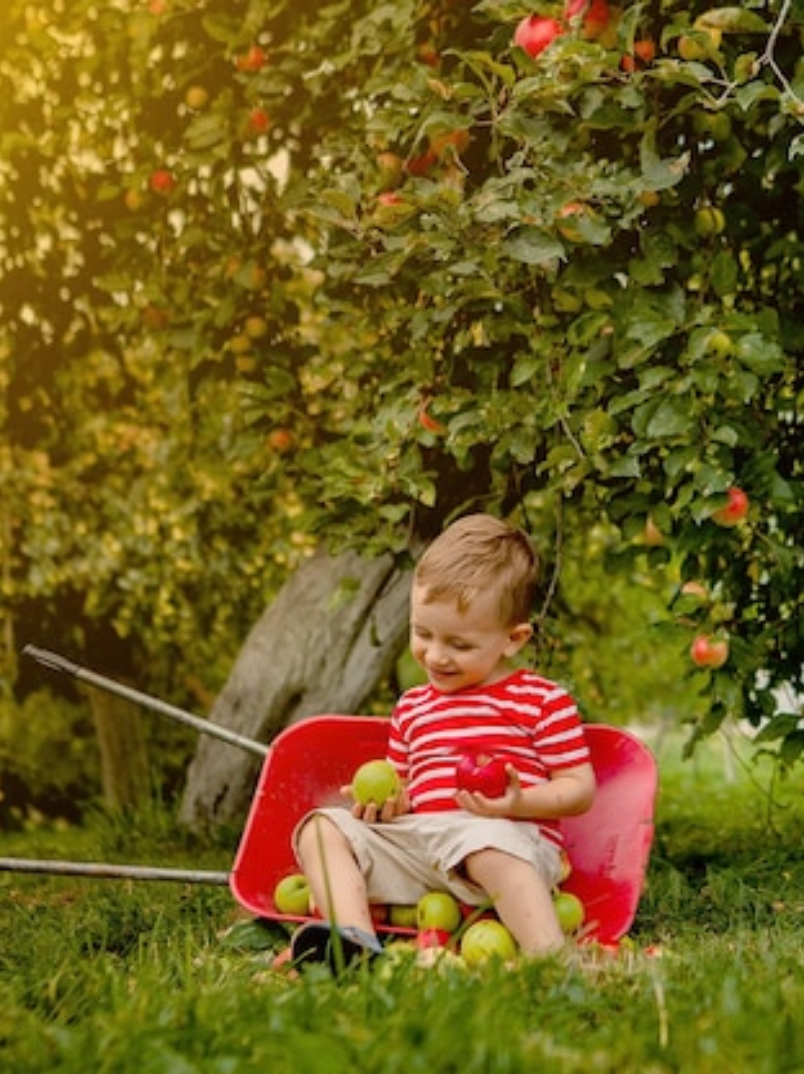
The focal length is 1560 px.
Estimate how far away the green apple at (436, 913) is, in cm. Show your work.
Edges: (415, 913), (463, 913)
Real size ≈ 7.4 cm
Size in the image = 463 − 415 = 48 px
Depth = focal length × real size ÷ size in the image = 1560 × 7.4 ÷ 48 = 240.5 cm
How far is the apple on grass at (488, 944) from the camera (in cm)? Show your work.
Edges: (458, 948), (518, 948)
Real size ≈ 8.8 cm
Size in the image = 518 − 458 = 60 px
Depth = focal length × real size ÷ size in the image = 1560 × 8.8 ÷ 60 = 228.8 cm
